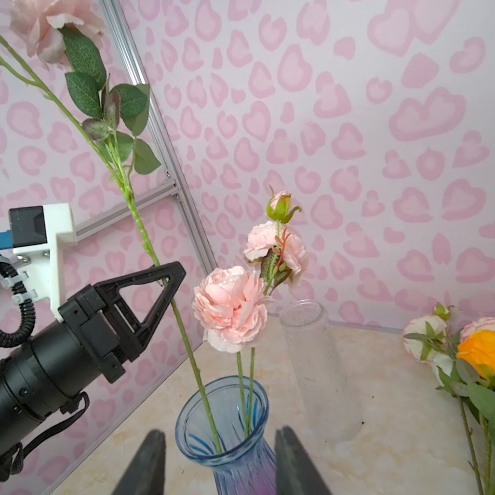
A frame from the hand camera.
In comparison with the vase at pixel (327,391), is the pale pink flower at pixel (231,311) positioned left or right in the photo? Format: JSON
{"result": "left"}

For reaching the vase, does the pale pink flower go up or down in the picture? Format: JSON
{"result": "down"}

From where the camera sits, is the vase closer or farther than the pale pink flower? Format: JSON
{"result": "farther"}

